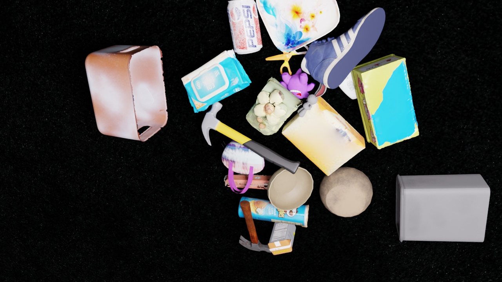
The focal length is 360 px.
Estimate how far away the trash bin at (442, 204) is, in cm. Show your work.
Edge pixels: (395, 208), (488, 208)
Physical size across the view ≈ 26.8 cm
Apparent size = 488 - 395 = 93 px
Distance = focal length × physical size / apparent size = 360 × 26.8 / 93 = 103.7 cm
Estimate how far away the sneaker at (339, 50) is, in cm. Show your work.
Edge pixels: (381, 7), (316, 80)
Physical size across the view ≈ 25.3 cm
Apparent size = √((381 - 316)² + (80 - 7)²) = 98 px
Distance = focal length × physical size / apparent size = 360 × 25.3 / 98 = 92.9 cm
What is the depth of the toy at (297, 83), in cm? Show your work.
Edge pixels: (282, 73), (308, 95)
Physical size across the view ≈ 9.5 cm
Apparent size = √((308 - 282)² + (95 - 73)²) = 34 px
Distance = focal length × physical size / apparent size = 360 × 9.5 / 34 = 100.6 cm
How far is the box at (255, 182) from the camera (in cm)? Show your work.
Edge pixels: (223, 180), (268, 182)
Physical size across the view ≈ 14.9 cm
Apparent size = √((268 - 223)² + (182 - 180)²) = 45 px
Distance = focal length × physical size / apparent size = 360 × 14.9 / 45 = 119.2 cm
